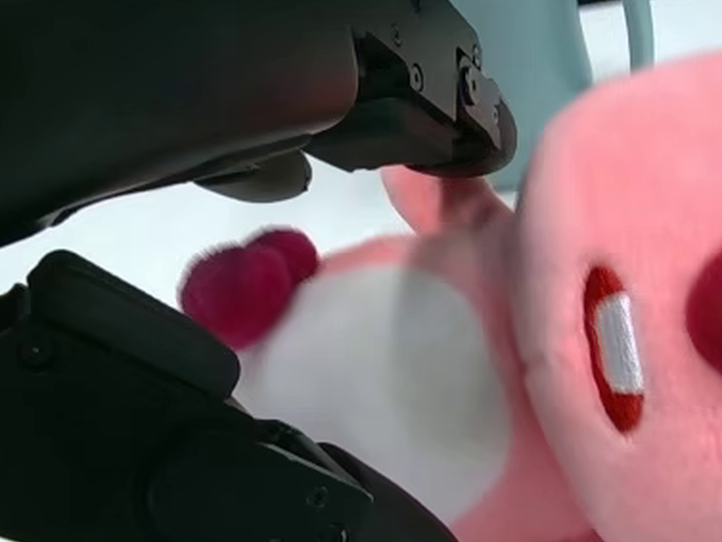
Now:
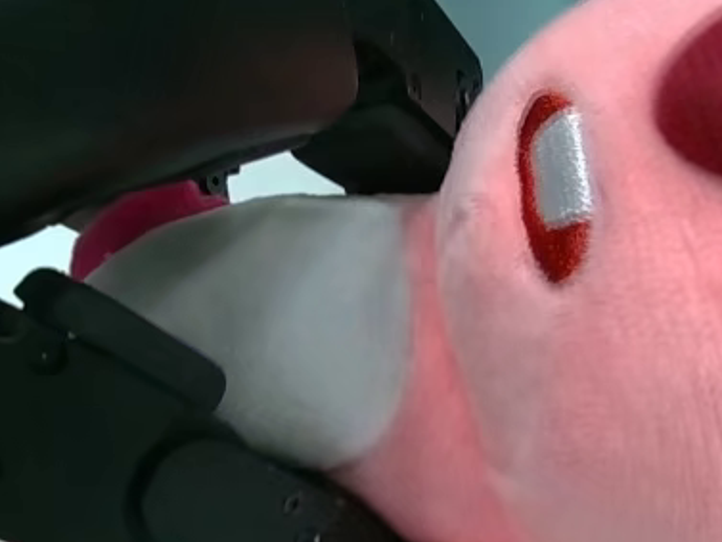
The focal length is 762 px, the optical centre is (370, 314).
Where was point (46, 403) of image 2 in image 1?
on the gripper
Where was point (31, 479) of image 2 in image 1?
on the gripper
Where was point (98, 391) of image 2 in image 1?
on the gripper
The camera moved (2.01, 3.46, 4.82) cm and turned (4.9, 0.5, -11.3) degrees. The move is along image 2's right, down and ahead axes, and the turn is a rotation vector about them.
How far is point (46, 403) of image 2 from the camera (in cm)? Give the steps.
Match in image 1: it moves with the camera, so can't triangulate
Depth ≈ 8.0 cm
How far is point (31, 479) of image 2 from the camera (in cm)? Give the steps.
Match in image 1: it moves with the camera, so can't triangulate
Depth ≈ 8.0 cm
